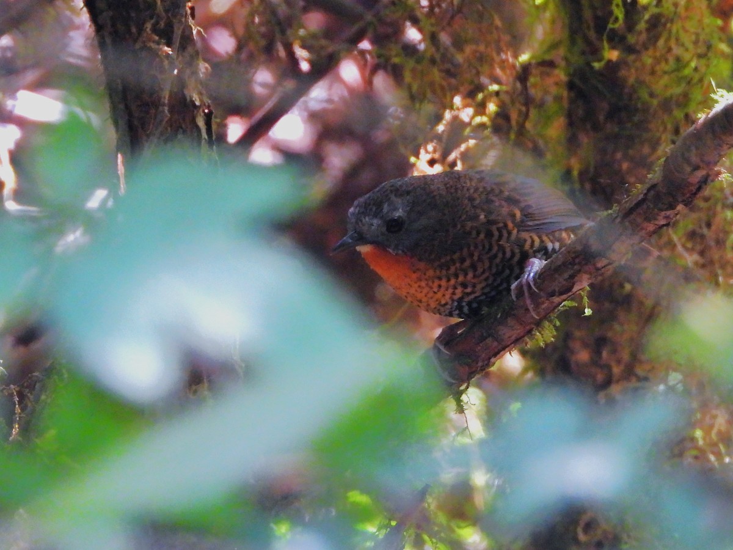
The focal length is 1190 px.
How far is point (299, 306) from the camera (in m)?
0.207
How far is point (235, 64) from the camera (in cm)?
46.4
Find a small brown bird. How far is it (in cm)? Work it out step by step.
Location: (459, 236)
Endpoints: (336, 245), (586, 223)
Size in the image = sqrt((586 - 336)^2 + (245 - 223)^2) = 251 px
True size: about 9.0 cm
Depth = focal length * true size / size in the image = 1190 * 9.0 / 251 = 42.7 cm
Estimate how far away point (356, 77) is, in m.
0.493
